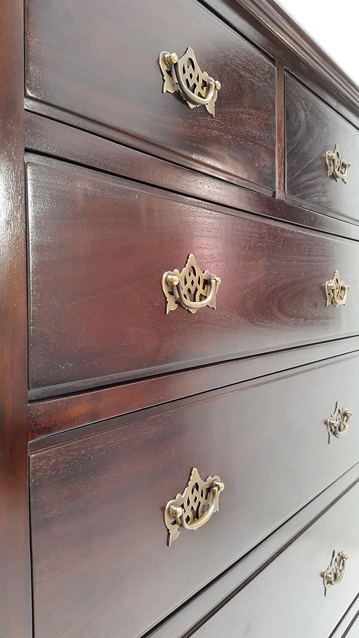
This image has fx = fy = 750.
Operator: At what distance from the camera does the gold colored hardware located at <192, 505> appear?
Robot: 30.0 in
